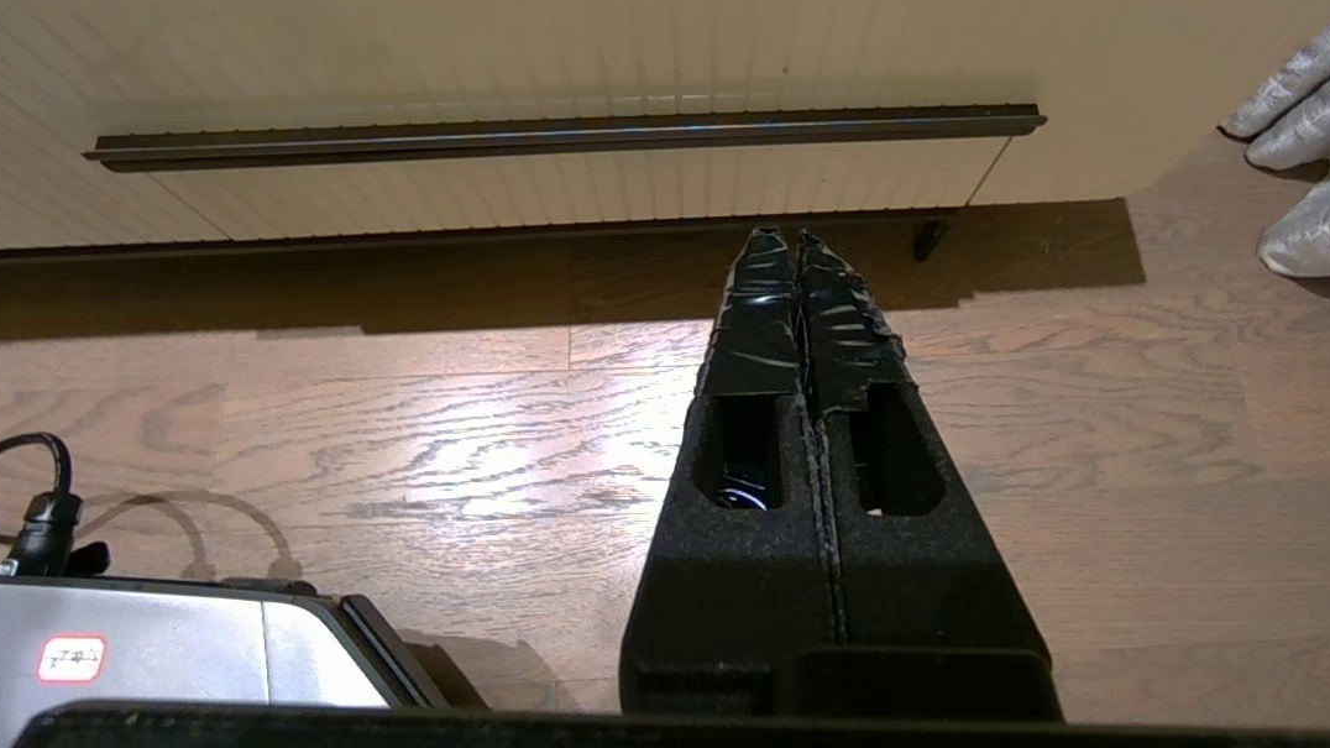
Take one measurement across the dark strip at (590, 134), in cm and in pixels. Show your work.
Real span ≈ 59.4 cm
Edge pixels: (84, 155), (1043, 117)
Apparent span = √((1043 − 84)² + (155 − 117)²) = 960 px
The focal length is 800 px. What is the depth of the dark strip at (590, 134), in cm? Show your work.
Distance = focal length × real span ÷ apparent span = 800 × 59.4 ÷ 960 = 49.5 cm
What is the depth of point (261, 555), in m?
0.683
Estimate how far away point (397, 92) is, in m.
0.466
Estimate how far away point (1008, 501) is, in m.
0.708
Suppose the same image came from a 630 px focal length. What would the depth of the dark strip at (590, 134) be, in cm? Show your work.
Distance = focal length × real span ÷ apparent span = 630 × 59.4 ÷ 960 = 39.0 cm
